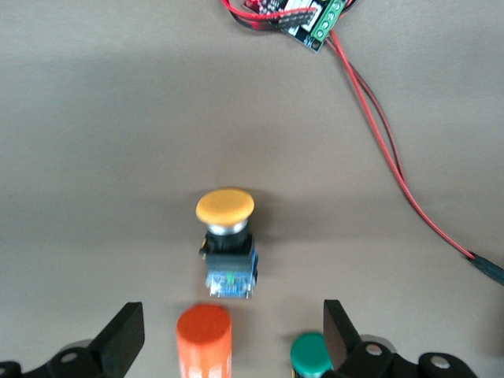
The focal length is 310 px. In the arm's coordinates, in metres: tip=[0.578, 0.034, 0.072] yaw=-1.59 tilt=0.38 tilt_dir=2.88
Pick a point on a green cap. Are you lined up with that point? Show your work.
Green cap: pixel (310, 358)
Going straight down, the gripper lands at: (248, 239)
Gap right in the picture ≈ 0.052 m
Gap up in the picture ≈ -0.116 m
Picture right, in the arm's axes = (cos(yaw), sin(yaw)) = (cos(-1.59), sin(-1.59)) = (-0.019, -1.000)
Picture up, in the arm's axes = (-sin(yaw), cos(yaw)) = (1.000, -0.019)
Move = gap right * picture right + gap up * picture up = 0.052 * (-0.019, -1.000) + (-0.116) * (1.000, -0.019) = (-0.117, -0.050) m
New position = tip + move = (0.578, 0.034) + (-0.117, -0.050) = (0.461, -0.016) m
Distance to move = sqrt((-0.117)^2 + (-0.050)^2) = 0.127 m
Lined up (within 0.02 m)? 0.127 >= 0.02, so no
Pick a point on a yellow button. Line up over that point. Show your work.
Yellow button: pixel (224, 208)
Going straight down, the gripper lands at: (248, 239)
Gap right in the picture ≈ -0.014 m
Gap up in the picture ≈ 0.029 m
Picture right, in the arm's axes = (cos(yaw), sin(yaw)) = (cos(-1.59), sin(-1.59)) = (-0.019, -1.000)
Picture up, in the arm's axes = (-sin(yaw), cos(yaw)) = (1.000, -0.019)
Move = gap right * picture right + gap up * picture up = -0.014 * (-0.019, -1.000) + 0.029 * (1.000, -0.019) = (0.029, 0.013) m
New position = tip + move = (0.578, 0.034) + (0.029, 0.013) = (0.607, 0.047) m
Distance to move = sqrt(0.029^2 + 0.013^2) = 0.032 m
Lined up before moving (within 0.02 m)? 0.032 >= 0.02, so no
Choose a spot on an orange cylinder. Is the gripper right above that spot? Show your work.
Orange cylinder: pixel (203, 327)
Going straight down, the gripper lands at: (248, 239)
Gap right in the picture ≈ -0.038 m
Gap up in the picture ≈ -0.085 m
Picture right, in the arm's axes = (cos(yaw), sin(yaw)) = (cos(-1.59), sin(-1.59)) = (-0.019, -1.000)
Picture up, in the arm's axes = (-sin(yaw), cos(yaw)) = (1.000, -0.019)
Move = gap right * picture right + gap up * picture up = -0.038 * (-0.019, -1.000) + (-0.085) * (1.000, -0.019) = (-0.084, 0.040) m
New position = tip + move = (0.578, 0.034) + (-0.084, 0.040) = (0.494, 0.074) m
Distance to move = sqrt((-0.084)^2 + 0.040^2) = 0.093 m
Lined up (within 0.02 m)? 0.093 >= 0.02, so no
